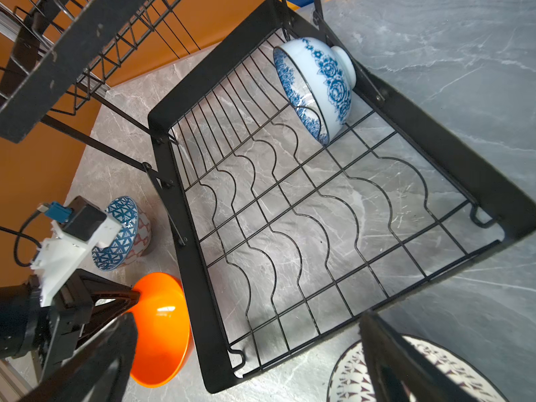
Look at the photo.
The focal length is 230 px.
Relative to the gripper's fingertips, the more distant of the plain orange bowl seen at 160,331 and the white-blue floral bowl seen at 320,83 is the plain orange bowl.
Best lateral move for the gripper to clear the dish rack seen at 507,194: left.
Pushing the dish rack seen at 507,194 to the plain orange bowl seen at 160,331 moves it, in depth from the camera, farther
